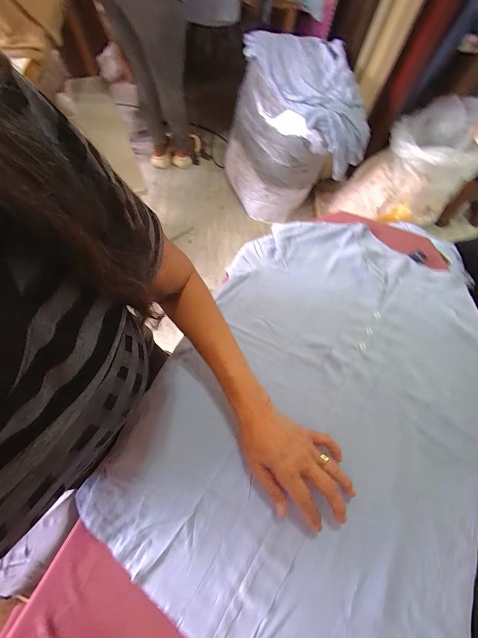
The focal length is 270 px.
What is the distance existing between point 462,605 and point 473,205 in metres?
2.03

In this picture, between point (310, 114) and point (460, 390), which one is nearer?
point (460, 390)

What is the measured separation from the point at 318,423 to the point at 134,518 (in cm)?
27.9

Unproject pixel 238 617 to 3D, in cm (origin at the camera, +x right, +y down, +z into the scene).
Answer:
(0.0, 33.9, 30.4)

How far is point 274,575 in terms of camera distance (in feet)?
1.05

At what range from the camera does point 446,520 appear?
1.106 ft

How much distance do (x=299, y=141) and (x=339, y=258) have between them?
939 millimetres

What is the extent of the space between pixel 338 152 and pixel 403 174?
323 mm

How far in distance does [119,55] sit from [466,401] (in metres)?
2.63

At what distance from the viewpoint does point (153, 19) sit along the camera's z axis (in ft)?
3.38

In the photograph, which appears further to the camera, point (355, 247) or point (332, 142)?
point (332, 142)

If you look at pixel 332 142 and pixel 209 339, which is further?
pixel 332 142

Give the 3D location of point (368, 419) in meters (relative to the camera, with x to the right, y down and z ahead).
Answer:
(0.190, 0.148, 0.391)

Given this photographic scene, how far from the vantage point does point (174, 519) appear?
13.62 inches

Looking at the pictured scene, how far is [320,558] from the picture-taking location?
32.8 cm

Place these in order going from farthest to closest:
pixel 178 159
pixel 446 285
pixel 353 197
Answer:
1. pixel 178 159
2. pixel 353 197
3. pixel 446 285

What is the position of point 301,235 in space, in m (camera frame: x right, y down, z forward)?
(0.124, -0.167, 0.530)

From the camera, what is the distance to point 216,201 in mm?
1616

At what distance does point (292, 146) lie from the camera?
1.20 metres

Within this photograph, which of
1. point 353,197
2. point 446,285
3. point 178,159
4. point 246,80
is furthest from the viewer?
point 178,159

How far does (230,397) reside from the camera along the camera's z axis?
0.34m

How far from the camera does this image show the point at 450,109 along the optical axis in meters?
1.19

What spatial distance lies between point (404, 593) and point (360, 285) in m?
0.42
